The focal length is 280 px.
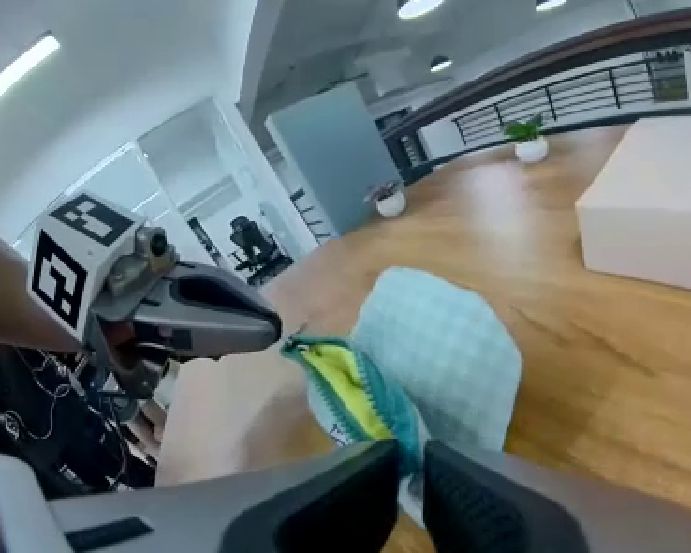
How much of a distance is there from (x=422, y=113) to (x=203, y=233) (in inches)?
191.24

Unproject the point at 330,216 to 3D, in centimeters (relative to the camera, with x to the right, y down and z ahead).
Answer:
(-3.8, -14.4, 69.0)

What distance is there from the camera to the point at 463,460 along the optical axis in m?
0.07

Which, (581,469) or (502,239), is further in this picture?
(502,239)

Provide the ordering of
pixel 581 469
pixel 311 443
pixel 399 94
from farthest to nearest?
pixel 399 94, pixel 311 443, pixel 581 469

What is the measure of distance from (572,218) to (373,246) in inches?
12.45

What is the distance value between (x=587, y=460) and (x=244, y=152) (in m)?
3.43

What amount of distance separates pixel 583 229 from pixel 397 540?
21.7 centimetres

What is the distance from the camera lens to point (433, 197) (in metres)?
0.57

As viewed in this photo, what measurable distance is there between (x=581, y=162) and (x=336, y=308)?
0.44 metres

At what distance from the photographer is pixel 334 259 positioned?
1.811 feet

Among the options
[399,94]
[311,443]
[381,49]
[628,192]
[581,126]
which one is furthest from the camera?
[399,94]

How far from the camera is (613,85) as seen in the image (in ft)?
10.16

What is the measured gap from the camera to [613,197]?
0.12 m

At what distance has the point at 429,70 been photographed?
508.0cm

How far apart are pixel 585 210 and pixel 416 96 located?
6.68 m

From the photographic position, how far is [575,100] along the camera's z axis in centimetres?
388.9

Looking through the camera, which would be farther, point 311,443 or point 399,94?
point 399,94

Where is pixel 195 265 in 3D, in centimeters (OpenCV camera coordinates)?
(-13.6, -1.1, 25.4)

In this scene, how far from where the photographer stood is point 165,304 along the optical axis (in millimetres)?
201

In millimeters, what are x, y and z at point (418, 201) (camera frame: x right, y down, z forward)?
(155, -167, 599)

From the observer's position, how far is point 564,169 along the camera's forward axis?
34.2cm
